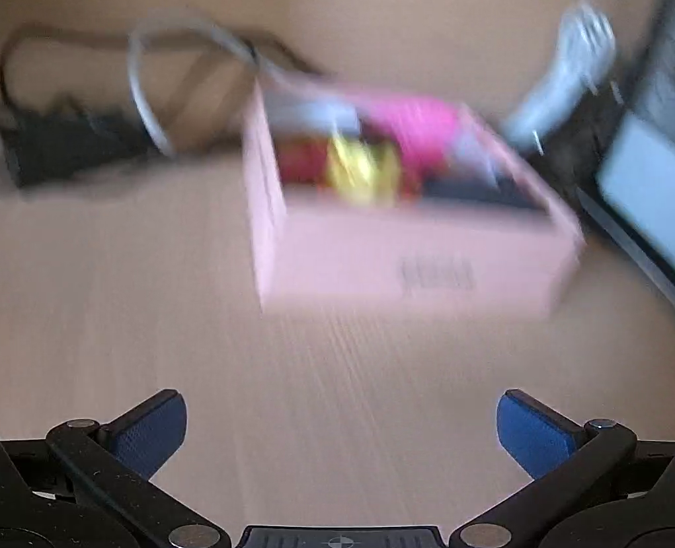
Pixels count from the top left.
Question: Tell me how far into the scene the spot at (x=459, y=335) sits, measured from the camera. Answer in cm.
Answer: 29.5 cm

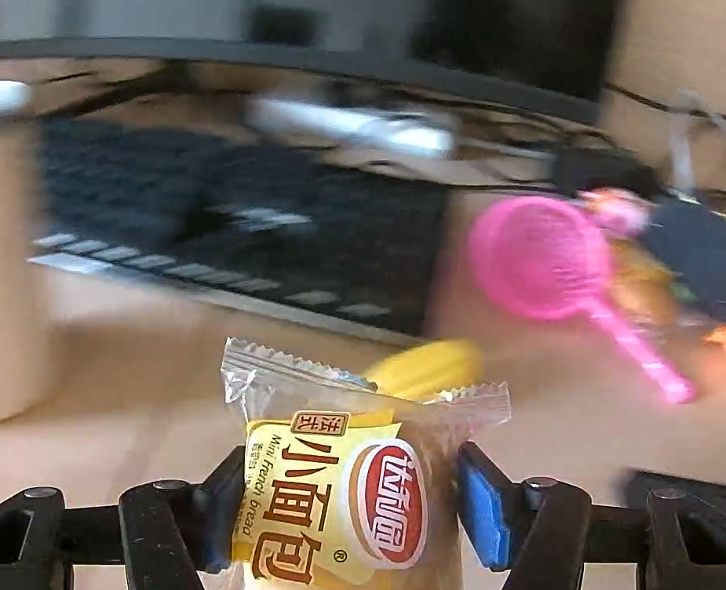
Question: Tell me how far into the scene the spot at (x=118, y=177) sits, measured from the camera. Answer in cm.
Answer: 35.0 cm

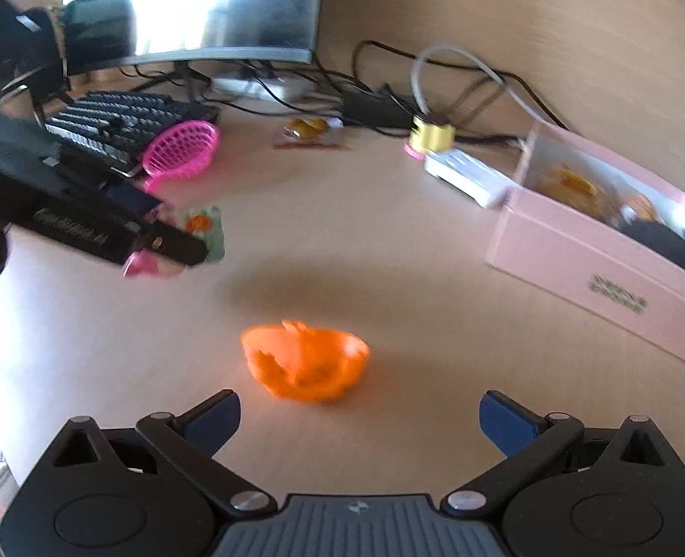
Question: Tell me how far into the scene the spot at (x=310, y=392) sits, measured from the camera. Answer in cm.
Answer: 16.9 cm

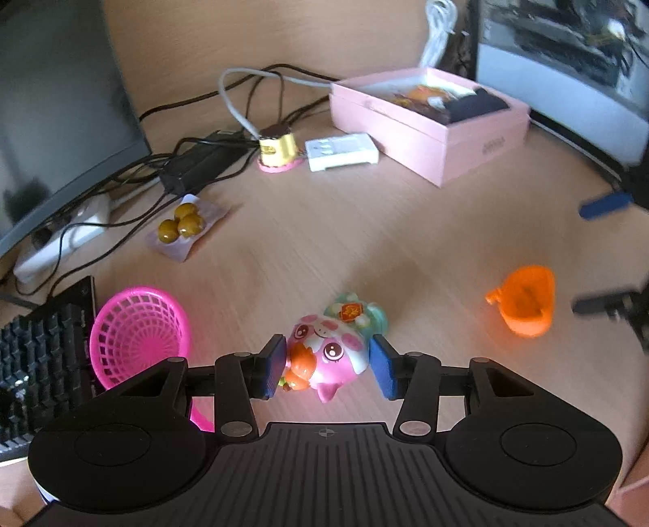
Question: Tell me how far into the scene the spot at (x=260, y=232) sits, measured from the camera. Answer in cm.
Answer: 27.7 cm

